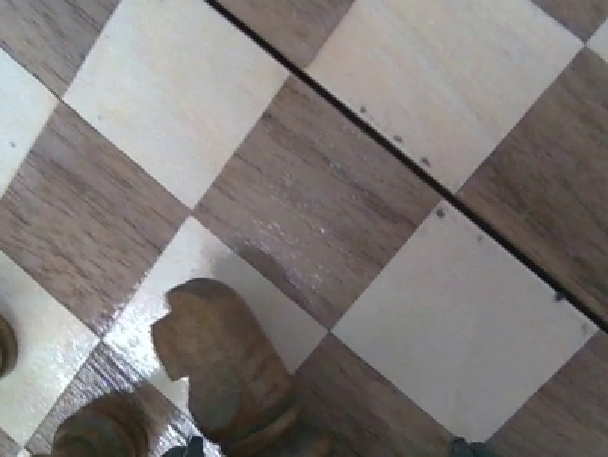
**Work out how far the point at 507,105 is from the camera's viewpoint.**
roughly 88 millimetres

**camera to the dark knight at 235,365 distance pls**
roughly 87 millimetres

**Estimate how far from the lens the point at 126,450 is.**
roughly 101 millimetres

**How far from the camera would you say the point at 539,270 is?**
roughly 89 millimetres

